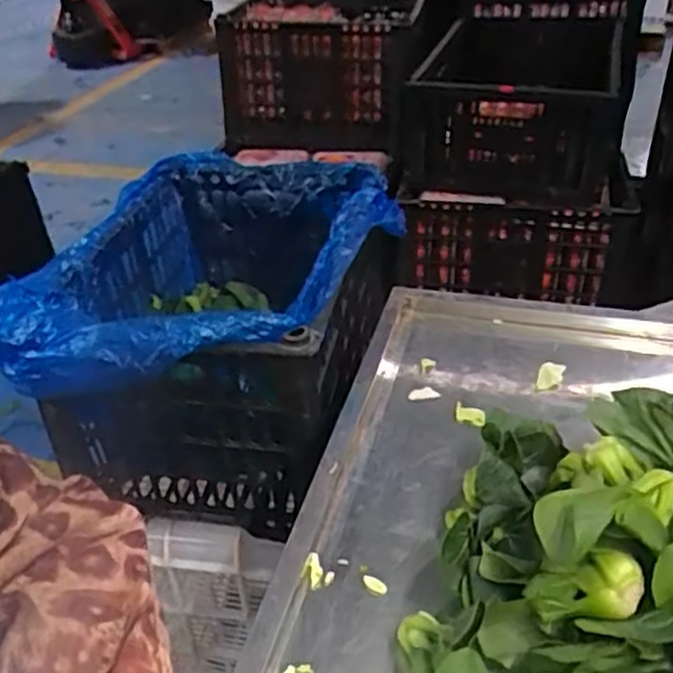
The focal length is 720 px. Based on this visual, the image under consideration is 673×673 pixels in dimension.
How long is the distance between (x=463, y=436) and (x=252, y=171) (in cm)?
58.3

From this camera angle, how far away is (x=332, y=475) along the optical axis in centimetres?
59.0

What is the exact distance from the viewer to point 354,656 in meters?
0.483

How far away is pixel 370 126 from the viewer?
5.551ft

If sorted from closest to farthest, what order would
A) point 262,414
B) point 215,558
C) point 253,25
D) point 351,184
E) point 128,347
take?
point 128,347 → point 262,414 → point 215,558 → point 351,184 → point 253,25

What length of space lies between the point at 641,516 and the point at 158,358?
0.440 m

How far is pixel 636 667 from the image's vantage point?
0.419 metres

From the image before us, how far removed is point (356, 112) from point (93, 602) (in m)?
1.520

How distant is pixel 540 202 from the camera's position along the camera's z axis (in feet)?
4.602

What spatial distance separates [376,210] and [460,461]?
387mm

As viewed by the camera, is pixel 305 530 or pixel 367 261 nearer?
pixel 305 530

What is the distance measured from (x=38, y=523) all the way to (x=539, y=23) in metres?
1.756

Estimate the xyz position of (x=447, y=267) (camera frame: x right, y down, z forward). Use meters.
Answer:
(0.239, -0.149, 1.546)

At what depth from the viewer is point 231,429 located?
780mm

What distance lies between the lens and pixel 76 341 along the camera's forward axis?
684 millimetres

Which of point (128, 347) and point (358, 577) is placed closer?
point (358, 577)

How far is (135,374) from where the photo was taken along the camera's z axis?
0.687 metres

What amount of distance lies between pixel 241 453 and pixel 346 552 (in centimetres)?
28.4

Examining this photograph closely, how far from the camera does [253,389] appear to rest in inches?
28.88

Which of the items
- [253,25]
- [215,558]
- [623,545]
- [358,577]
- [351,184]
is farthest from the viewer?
[253,25]

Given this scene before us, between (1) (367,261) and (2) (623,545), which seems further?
(1) (367,261)

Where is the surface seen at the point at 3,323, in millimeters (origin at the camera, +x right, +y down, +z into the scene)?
(-338, -13, 723)

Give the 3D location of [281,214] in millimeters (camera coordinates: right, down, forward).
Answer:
(-83, -185, 1083)
